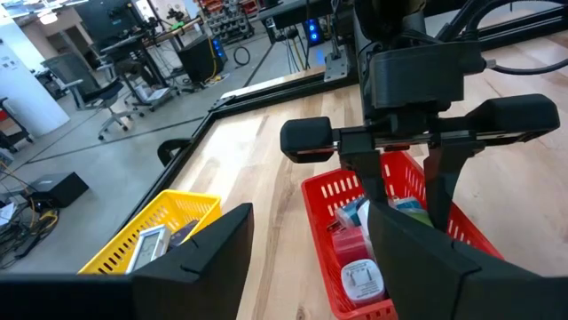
[request] Taking rightward in the camera view as positive, is the sideways position of the small clock near (151,249) minus that of the gripper positive or negative?
[reply] negative
[request] Would the small clock near (151,249) sit on the right once the photo is rotated through 180 degrees?
[reply] yes
